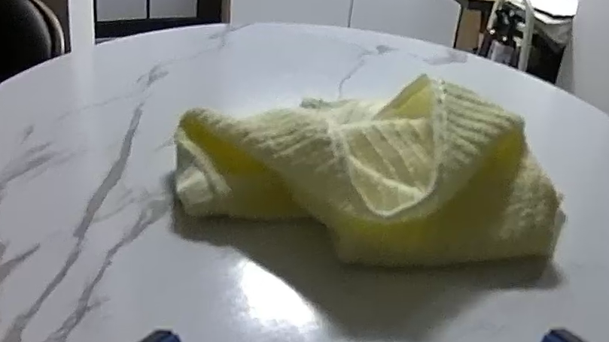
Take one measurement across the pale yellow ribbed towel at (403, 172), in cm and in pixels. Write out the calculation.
Physical size ≈ 18.8 cm
Opposite edges: (176, 193), (535, 161)
Size in the image = √((535 - 176)² + (193 - 161)²) = 360 px
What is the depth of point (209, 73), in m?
0.43
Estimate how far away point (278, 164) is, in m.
0.26
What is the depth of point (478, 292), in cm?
25.2
